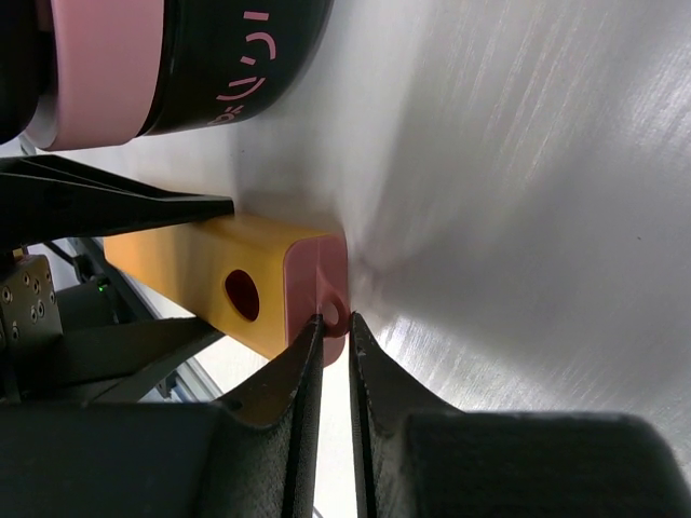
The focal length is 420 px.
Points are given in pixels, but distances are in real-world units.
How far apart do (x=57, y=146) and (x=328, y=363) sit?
0.360ft

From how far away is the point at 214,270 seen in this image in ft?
0.571

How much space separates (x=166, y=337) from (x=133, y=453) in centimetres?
16.7

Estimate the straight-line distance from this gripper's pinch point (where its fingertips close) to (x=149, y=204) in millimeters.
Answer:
80

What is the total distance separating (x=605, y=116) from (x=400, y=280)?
0.249 feet

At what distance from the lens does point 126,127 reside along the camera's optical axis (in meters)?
0.116

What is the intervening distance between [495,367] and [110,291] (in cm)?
36.5

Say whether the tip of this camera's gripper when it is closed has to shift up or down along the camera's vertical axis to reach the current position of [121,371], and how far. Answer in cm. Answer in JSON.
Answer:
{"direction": "down", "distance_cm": 2.1}

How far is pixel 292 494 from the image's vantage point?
0.063 meters

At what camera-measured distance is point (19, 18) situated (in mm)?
80

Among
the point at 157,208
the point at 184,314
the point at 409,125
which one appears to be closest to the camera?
the point at 409,125

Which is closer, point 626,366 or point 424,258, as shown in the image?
point 626,366

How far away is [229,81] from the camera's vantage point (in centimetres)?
12.0

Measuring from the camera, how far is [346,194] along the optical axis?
0.489 ft

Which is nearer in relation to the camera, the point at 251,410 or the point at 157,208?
the point at 251,410

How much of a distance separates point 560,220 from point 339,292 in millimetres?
82

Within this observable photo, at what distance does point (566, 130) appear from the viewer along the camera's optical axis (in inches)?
3.65

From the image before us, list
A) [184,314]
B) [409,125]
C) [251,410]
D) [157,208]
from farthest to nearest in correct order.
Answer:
[184,314] > [157,208] > [409,125] > [251,410]

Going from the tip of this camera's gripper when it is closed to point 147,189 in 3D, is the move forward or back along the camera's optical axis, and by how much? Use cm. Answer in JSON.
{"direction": "forward", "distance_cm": 3.9}

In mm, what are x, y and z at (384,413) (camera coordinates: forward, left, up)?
(69, -6, -25)

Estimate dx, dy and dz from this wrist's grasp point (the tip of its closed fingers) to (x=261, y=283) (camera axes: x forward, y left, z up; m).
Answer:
(0.001, 0.026, 0.013)

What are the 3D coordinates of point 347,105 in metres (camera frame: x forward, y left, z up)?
(0.136, -0.001, 0.051)

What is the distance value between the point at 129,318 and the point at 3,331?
0.258 metres

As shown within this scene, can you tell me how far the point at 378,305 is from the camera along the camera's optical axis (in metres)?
0.155

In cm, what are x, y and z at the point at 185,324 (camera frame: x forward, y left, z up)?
(19.8, 7.5, -2.9)

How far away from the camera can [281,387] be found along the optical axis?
3.29 inches

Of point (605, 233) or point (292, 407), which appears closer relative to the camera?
point (292, 407)
